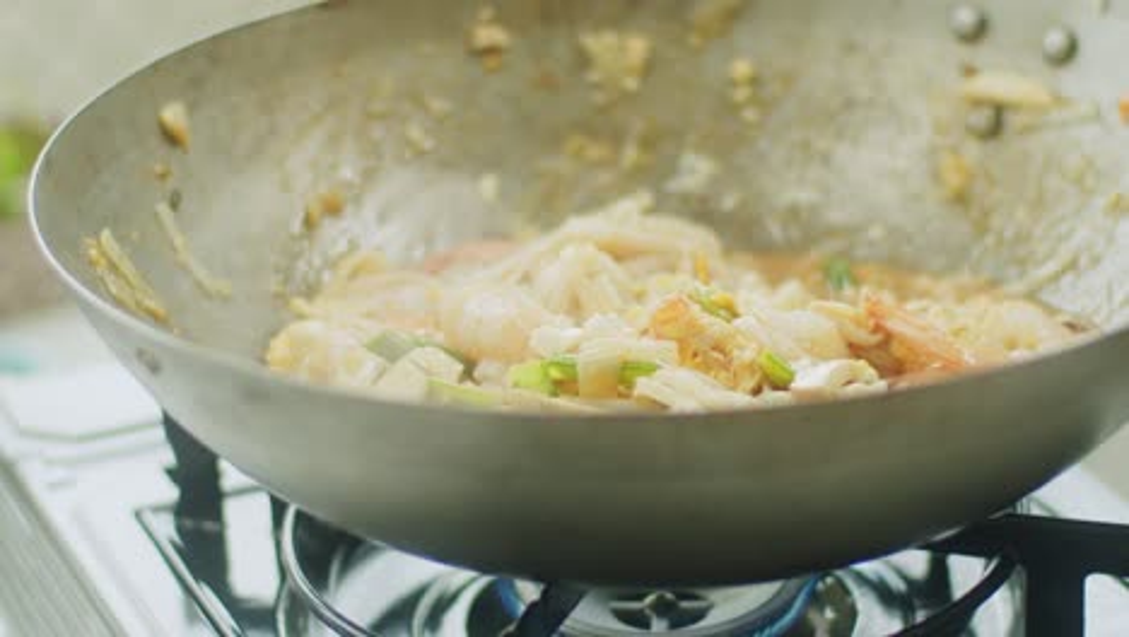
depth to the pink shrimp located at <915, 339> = 658 mm
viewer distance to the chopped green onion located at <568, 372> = 633 mm
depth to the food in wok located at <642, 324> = 660 mm
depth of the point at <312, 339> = 700 mm
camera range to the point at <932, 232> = 808 mm
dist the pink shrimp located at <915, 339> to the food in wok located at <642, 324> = 80 mm
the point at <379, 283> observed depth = 771 mm
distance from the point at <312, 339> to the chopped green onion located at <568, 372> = 105 mm
